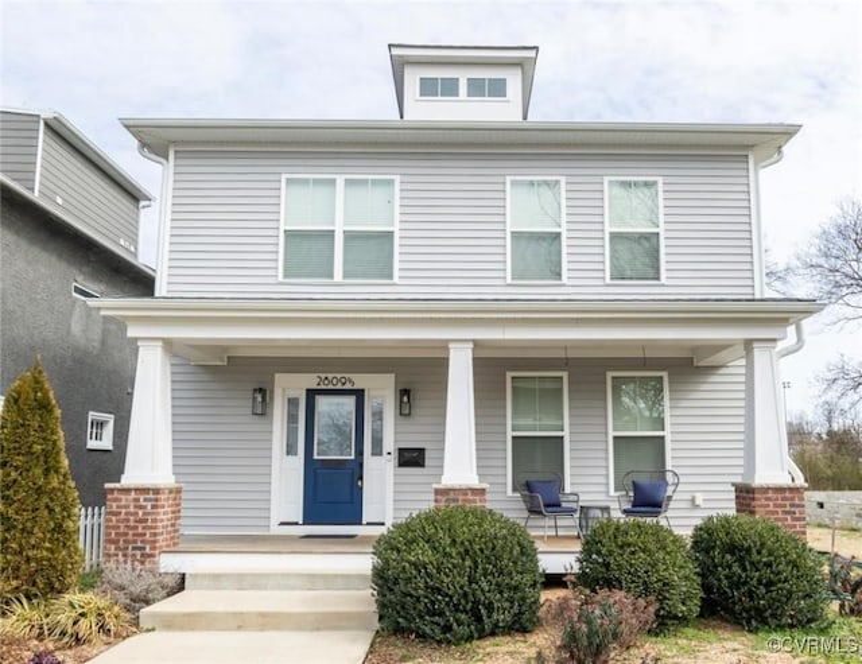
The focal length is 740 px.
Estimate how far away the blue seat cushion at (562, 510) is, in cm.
893.0
